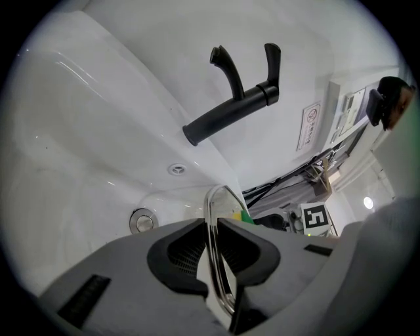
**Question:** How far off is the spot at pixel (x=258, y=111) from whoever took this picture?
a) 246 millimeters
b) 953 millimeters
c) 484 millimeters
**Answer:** a

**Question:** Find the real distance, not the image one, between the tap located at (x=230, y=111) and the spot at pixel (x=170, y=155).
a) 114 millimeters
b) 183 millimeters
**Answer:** a

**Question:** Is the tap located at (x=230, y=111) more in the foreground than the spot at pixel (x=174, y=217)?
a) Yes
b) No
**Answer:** a

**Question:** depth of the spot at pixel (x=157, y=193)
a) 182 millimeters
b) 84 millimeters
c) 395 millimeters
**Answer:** a

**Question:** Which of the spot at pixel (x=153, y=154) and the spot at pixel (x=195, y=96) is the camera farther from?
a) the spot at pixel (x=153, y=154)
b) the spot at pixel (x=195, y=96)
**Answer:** b

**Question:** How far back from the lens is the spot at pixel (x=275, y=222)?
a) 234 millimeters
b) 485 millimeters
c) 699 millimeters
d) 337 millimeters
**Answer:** a

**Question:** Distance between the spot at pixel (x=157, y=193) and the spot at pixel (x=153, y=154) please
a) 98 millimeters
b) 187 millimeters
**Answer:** a

